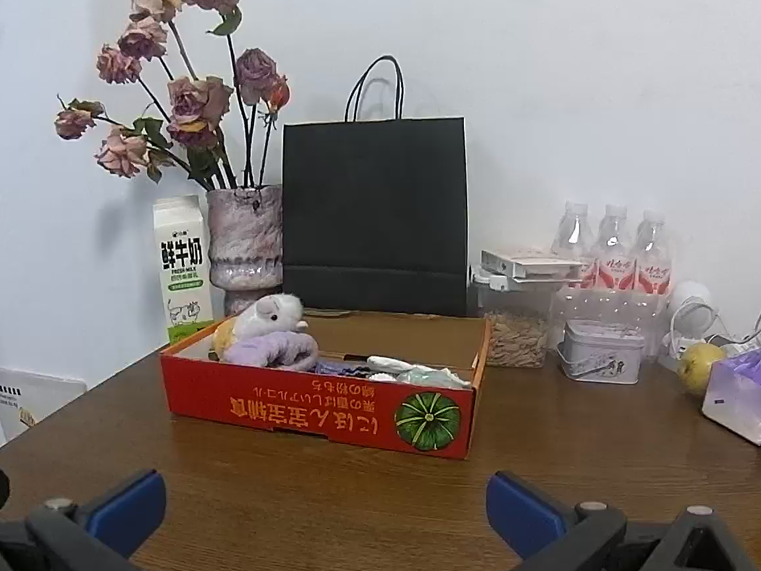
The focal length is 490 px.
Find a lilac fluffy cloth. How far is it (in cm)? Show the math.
Pixel: (291, 351)
Edge pixels: (231, 344), (318, 353)
Size in the image = sqrt((318 - 231)^2 + (353 - 344)^2) = 87 px
True size ≈ 9.3 cm
Depth = focal length * true size / size in the image = 490 * 9.3 / 87 = 52.4 cm
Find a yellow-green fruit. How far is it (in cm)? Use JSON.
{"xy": [695, 366], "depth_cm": 48.8}
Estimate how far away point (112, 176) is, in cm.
83.8
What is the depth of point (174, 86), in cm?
52.8
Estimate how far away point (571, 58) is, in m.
0.55
